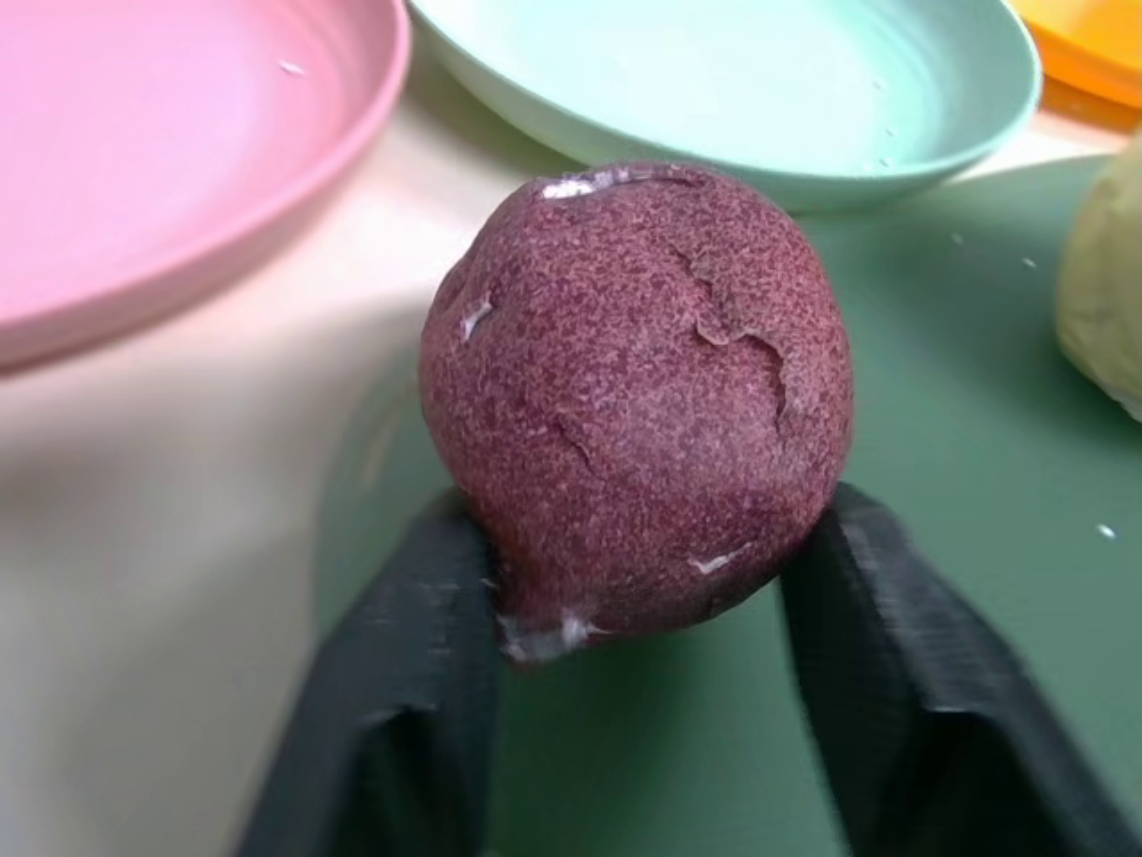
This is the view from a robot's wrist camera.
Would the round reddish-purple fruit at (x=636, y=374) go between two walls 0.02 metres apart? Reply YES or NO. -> NO
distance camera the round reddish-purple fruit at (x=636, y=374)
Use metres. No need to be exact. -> 0.07 metres
